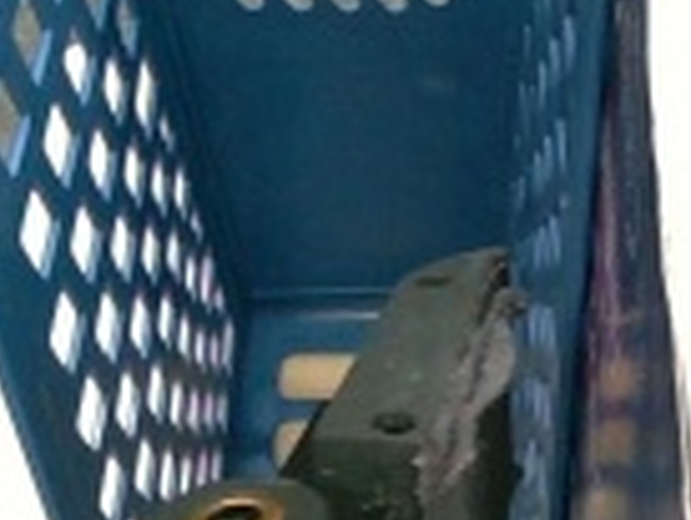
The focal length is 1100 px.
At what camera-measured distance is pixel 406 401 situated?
7.9 cm

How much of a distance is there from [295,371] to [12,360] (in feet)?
0.63

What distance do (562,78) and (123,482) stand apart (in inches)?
4.69

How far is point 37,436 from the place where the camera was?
186mm

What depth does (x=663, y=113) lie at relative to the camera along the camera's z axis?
0.07 meters

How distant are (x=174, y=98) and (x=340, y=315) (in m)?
0.12

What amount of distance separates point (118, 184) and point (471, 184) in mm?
119

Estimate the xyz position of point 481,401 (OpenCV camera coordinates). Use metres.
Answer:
(0.010, 0.011, 0.083)

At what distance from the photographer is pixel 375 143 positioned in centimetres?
30.6

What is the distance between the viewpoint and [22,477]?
356 millimetres

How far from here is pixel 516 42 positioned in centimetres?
27.1

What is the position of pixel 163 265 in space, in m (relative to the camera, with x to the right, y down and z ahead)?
(-0.039, 0.001, 0.264)

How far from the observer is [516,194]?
11.12 inches

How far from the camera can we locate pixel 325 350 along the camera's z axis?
368mm

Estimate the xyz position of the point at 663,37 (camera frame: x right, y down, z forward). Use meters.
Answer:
(0.023, -0.016, 0.078)

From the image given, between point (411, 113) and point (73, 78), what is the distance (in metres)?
0.10

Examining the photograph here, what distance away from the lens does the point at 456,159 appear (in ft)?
1.02
